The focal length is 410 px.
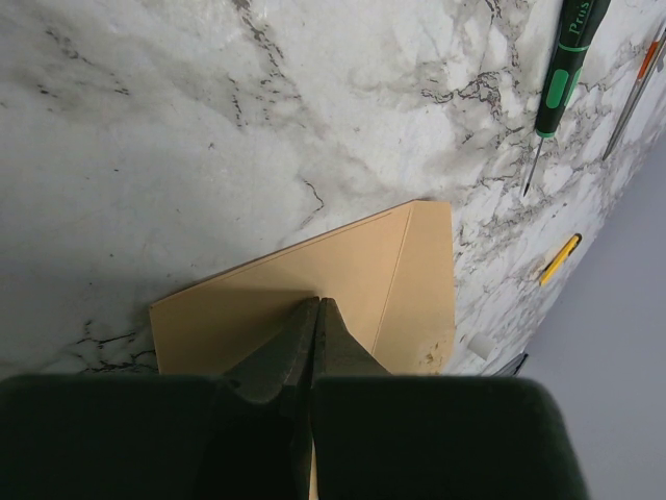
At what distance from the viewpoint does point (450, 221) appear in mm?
198

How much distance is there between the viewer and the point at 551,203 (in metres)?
0.338

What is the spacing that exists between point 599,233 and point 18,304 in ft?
2.611

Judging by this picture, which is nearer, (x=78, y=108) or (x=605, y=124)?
(x=78, y=108)

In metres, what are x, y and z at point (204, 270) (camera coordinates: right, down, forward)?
(-0.035, 0.004, 0.107)

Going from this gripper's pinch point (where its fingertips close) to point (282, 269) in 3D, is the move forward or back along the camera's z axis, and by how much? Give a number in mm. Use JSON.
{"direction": "back", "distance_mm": 21}

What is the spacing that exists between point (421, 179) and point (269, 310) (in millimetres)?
81

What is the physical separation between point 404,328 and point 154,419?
0.191 m

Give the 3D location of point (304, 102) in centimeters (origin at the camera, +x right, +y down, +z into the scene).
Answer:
(-0.8, -3.8, 10.3)

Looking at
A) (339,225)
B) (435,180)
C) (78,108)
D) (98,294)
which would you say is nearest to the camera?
(78,108)

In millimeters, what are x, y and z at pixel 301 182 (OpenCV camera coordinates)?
(-10, -21, 116)

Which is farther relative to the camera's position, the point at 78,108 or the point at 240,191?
the point at 240,191

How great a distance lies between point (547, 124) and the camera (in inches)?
8.43

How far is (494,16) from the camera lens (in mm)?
142

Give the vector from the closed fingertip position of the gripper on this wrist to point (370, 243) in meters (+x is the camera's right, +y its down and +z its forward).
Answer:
(0.020, -0.023, 0.010)

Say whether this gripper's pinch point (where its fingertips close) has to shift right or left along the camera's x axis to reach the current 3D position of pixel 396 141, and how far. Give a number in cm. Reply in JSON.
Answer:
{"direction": "right", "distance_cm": 2.7}

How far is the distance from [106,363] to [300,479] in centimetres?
5.8

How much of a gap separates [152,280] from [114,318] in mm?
12

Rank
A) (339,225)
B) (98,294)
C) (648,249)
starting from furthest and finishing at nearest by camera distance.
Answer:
(648,249)
(339,225)
(98,294)

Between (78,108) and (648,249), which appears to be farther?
(648,249)

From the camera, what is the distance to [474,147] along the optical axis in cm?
18.3

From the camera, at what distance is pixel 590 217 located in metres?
0.525

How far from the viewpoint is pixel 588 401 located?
724 mm

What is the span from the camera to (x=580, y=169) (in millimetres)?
351

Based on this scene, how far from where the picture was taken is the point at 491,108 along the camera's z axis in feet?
0.579

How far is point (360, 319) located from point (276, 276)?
6.5 cm

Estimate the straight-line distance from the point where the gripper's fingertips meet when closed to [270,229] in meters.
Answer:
0.043
